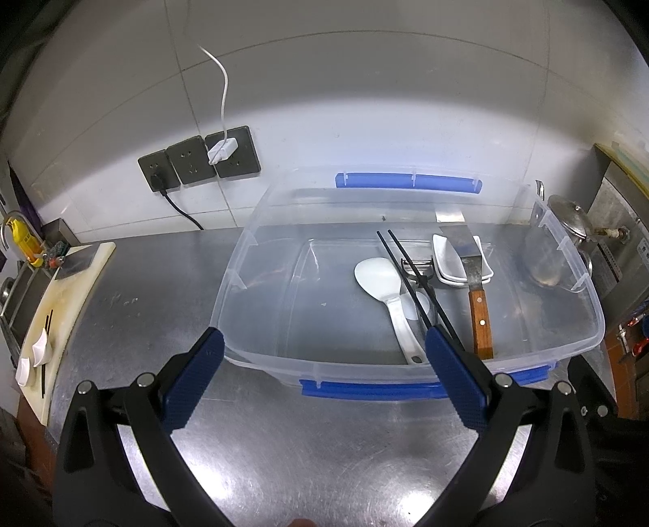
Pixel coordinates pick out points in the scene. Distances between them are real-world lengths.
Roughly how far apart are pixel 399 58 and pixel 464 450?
50.2 cm

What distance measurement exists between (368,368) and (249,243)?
181 mm

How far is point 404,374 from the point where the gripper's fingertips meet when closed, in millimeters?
75

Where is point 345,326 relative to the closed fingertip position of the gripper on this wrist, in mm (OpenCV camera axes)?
(30, 54, 200)

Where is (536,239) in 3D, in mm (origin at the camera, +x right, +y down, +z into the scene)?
(351, -36, 300)

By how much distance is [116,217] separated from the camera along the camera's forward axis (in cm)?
50.7

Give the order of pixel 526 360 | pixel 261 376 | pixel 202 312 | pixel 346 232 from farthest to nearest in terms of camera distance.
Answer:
pixel 346 232 > pixel 202 312 > pixel 261 376 > pixel 526 360

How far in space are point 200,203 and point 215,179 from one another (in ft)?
0.248

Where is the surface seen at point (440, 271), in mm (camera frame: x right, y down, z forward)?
(161, 14, 319)

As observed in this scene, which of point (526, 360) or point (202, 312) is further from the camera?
point (202, 312)

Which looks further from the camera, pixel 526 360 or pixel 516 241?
pixel 516 241

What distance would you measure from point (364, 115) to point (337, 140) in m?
0.058

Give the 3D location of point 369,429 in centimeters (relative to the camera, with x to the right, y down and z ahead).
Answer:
(5.2, 19.2, 23.6)

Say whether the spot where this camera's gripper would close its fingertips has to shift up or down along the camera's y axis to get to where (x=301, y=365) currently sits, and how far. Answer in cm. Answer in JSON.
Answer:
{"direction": "down", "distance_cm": 4.1}

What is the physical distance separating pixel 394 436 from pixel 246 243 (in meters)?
0.275

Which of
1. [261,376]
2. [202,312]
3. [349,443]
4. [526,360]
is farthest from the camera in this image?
[202,312]

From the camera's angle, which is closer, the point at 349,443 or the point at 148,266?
the point at 349,443

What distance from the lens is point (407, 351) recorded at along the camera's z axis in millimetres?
291

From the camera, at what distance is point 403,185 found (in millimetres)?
356

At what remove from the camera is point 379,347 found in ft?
0.998

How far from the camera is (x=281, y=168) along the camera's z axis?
399mm

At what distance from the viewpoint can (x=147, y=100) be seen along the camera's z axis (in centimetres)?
29.0

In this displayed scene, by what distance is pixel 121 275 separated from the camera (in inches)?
18.15

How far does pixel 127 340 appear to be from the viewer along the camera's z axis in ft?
1.113

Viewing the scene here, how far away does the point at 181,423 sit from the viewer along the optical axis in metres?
0.062

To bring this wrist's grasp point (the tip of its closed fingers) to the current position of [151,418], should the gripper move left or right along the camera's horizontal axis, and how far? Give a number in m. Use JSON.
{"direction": "left", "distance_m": 0.047}

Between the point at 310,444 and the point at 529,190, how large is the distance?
21.92 inches
